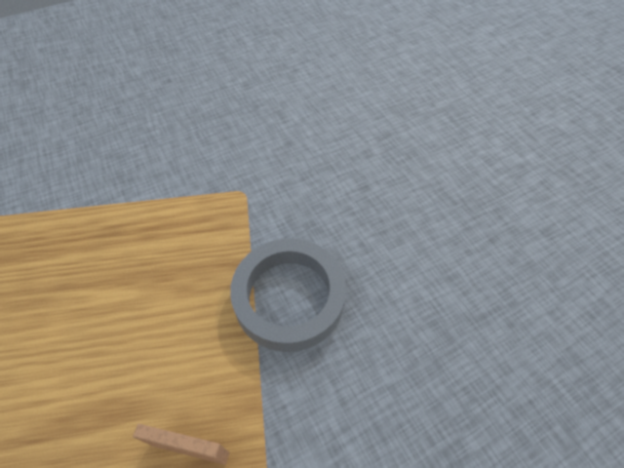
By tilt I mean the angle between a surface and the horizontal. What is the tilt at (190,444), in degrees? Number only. 0
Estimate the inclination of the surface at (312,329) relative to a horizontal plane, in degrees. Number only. 0
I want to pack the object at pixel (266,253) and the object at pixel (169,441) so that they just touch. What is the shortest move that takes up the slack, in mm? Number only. 87
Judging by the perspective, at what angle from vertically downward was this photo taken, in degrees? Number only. 34
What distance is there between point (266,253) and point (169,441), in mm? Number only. 177
